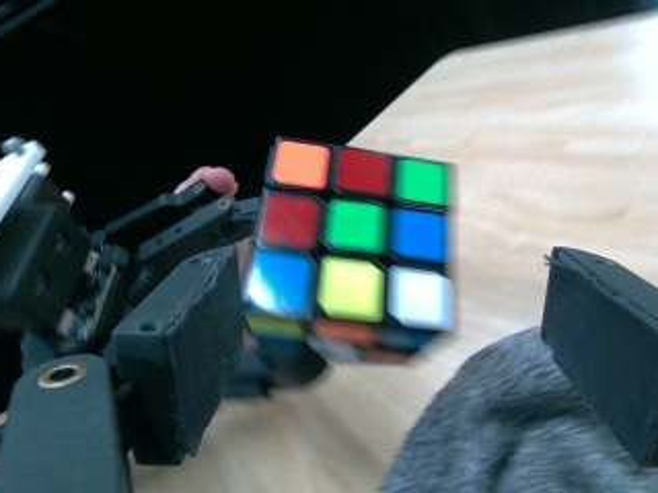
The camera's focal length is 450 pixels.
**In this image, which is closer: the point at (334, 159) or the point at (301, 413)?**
The point at (334, 159) is in front.

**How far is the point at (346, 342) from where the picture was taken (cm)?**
The camera is 13.3 cm from the point at (346, 342).

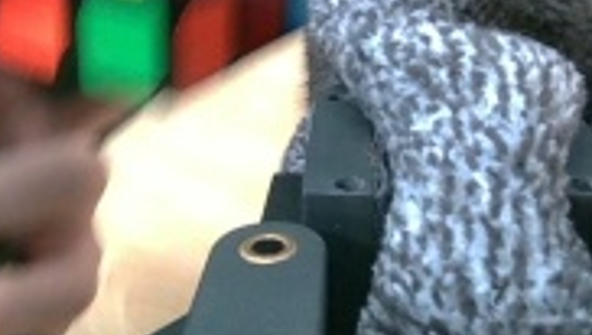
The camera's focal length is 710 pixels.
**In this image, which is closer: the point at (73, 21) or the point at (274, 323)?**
The point at (274, 323) is in front.

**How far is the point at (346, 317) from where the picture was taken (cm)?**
The camera is 8.1 cm from the point at (346, 317).

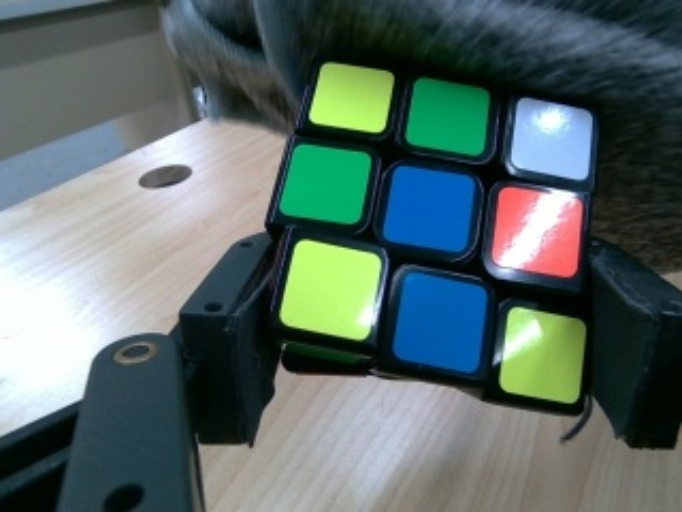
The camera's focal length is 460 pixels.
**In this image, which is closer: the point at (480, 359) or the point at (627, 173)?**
The point at (480, 359) is in front.

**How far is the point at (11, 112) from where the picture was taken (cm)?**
The camera is 138.0 cm from the point at (11, 112).

